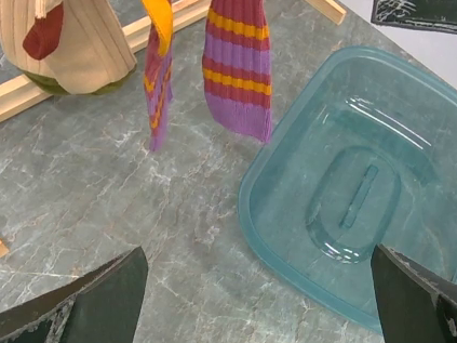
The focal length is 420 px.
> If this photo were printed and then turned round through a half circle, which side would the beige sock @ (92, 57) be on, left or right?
Right
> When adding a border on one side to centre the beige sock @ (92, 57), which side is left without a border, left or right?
Right
